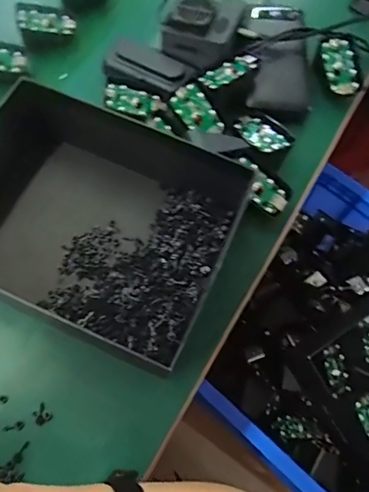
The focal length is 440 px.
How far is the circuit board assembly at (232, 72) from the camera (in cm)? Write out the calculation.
Edges: (203, 85), (256, 57)
Actual size ≈ 6.6 cm
Size in pixels = sqrt((256 - 203)^2 + (85 - 57)^2) = 60 px
Depth = focal length * actual size / size in pixels = 440 * 6.6 / 60 = 48.4 cm
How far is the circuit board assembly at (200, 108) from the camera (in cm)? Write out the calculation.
Edges: (181, 86), (218, 133)
Actual size ≈ 6.4 cm
Size in pixels = sqrt((218 - 181)^2 + (133 - 86)^2) = 60 px
Depth = focal length * actual size / size in pixels = 440 * 6.4 / 60 = 46.9 cm
